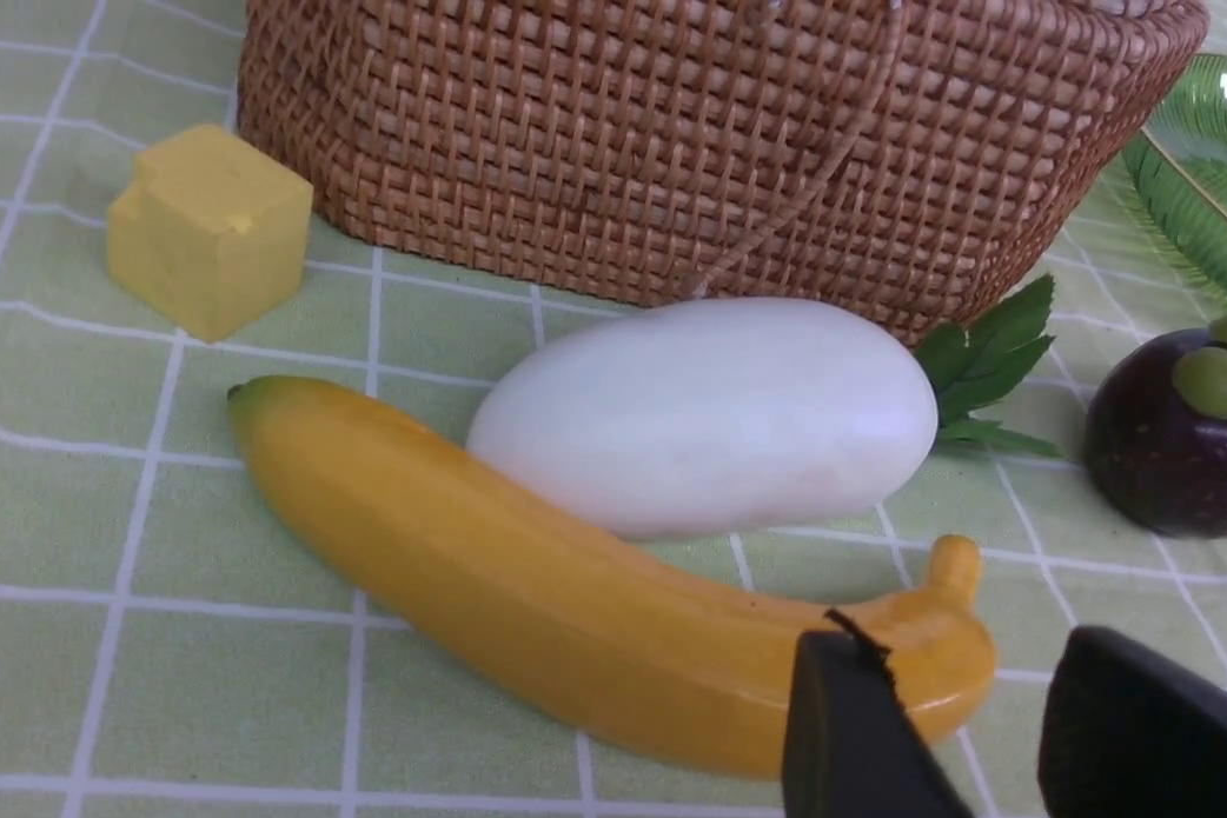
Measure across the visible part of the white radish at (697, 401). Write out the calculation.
Physical size ≈ 5.9 cm
Edges: (686, 303), (713, 533)
Size in pixels = sqrt((713 - 686)^2 + (533 - 303)^2) = 232 px
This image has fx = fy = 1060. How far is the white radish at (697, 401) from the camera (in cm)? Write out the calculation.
Distance = focal length * physical size / size in pixels = 1060 * 5.9 / 232 = 27.0 cm
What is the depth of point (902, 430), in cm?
26.2
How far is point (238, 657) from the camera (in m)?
0.225
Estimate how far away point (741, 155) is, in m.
0.299
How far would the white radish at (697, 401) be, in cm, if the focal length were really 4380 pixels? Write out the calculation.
Distance = focal length * physical size / size in pixels = 4380 * 5.9 / 232 = 111.4 cm
